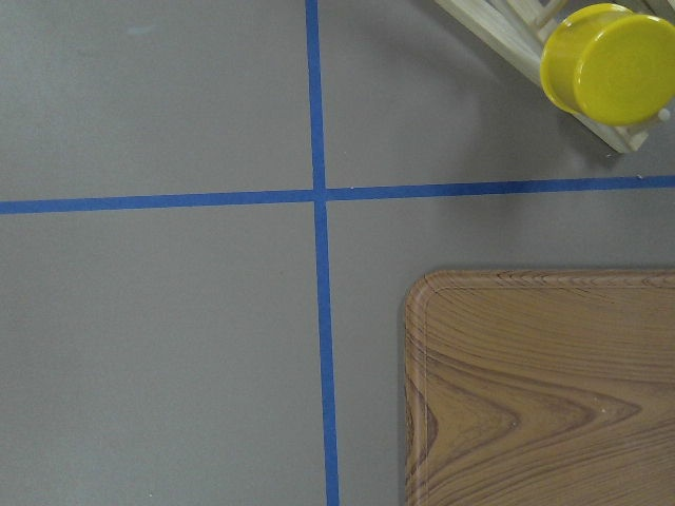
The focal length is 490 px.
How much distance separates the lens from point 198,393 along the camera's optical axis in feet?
1.276

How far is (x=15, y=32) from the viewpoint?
397 millimetres

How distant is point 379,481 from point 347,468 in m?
0.027

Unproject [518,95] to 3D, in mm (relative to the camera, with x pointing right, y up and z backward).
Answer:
(149, 132, -404)

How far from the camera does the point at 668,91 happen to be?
30.4cm

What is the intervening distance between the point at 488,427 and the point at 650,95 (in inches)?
10.10

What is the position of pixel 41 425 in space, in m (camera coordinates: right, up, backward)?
(-0.234, -0.135, -0.386)

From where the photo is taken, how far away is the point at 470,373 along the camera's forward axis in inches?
14.89

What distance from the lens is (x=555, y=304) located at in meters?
0.382

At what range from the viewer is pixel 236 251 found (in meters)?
0.394

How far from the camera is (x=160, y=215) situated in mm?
394

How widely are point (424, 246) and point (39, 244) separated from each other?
12.17 inches

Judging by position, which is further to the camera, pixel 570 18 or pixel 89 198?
pixel 89 198

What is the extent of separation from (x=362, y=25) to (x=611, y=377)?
1.132 ft

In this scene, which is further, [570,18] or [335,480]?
[335,480]

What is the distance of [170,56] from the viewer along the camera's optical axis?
399 mm

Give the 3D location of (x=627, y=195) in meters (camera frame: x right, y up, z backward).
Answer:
(0.238, 0.049, -0.402)

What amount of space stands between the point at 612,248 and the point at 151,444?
1.322ft

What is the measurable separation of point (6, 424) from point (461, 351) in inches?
14.27

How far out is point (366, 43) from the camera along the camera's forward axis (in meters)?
0.404
